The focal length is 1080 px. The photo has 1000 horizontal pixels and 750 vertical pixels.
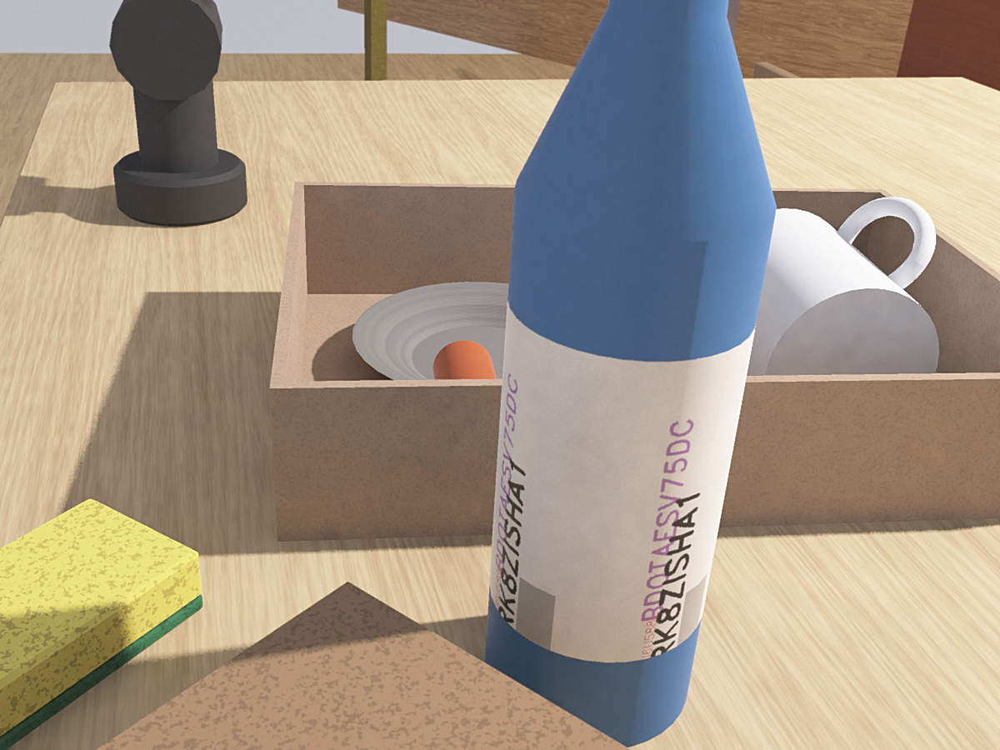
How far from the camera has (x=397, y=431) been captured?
0.443 m

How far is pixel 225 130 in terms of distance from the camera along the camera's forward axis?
3.309 ft

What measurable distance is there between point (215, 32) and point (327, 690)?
558 millimetres

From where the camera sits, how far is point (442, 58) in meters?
4.782

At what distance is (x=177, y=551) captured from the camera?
0.408 m

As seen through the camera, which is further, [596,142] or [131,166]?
[131,166]

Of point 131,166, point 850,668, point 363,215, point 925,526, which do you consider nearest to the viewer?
point 850,668

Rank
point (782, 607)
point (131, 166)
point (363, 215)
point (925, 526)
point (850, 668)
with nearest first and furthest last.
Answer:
point (850, 668) → point (782, 607) → point (925, 526) → point (363, 215) → point (131, 166)

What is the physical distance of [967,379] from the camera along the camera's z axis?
46.8 cm

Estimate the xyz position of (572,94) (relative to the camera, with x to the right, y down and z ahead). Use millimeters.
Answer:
(20, -77, 294)

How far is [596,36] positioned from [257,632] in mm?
254

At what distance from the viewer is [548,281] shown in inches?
11.82

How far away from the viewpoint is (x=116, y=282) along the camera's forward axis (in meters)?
0.689

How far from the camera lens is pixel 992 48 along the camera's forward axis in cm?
230.2

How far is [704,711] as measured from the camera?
0.388 m

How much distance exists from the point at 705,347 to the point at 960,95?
118.5 centimetres

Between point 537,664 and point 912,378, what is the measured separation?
218mm

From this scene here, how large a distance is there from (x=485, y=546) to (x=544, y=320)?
0.606 ft

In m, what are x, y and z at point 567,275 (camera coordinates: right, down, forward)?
(0.019, -0.027, 0.295)

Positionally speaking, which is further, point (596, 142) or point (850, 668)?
point (850, 668)

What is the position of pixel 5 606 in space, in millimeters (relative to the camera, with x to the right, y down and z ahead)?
(-173, 81, 376)

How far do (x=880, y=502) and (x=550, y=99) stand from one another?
789 mm
